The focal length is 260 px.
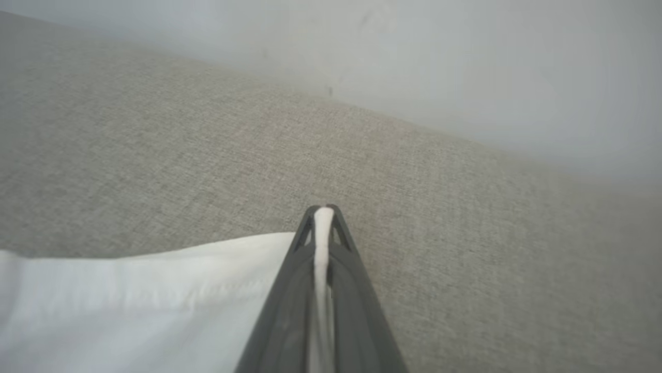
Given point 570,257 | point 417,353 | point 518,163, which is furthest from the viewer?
point 518,163

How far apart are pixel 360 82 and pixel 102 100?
0.804ft

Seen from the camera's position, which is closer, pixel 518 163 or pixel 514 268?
pixel 514 268

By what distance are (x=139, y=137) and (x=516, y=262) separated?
0.570 feet

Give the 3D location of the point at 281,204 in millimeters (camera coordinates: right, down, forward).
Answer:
(-21, -1, 103)

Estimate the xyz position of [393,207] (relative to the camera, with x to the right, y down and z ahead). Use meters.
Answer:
(0.026, 0.001, 0.107)

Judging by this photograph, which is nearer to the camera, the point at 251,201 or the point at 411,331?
the point at 411,331

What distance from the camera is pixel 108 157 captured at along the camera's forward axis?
0.361 feet

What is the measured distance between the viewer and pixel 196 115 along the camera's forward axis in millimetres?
134

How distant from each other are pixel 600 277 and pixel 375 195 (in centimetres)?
9.4

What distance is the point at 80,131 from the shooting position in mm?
119

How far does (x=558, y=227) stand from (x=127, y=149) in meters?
0.196

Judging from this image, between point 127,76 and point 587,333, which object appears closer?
point 587,333

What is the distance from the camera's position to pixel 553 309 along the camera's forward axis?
0.085 m

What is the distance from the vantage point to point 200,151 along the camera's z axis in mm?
117

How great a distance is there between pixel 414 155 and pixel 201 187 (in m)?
0.101

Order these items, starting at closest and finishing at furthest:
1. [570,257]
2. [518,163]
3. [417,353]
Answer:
[417,353]
[570,257]
[518,163]

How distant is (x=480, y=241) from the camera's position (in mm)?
100

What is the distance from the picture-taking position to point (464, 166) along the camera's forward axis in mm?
129

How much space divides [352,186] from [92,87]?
165mm

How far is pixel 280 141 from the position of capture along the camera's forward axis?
128 millimetres

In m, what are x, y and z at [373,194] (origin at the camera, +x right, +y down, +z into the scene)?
(0.018, -0.005, 0.111)

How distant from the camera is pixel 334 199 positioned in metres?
0.107
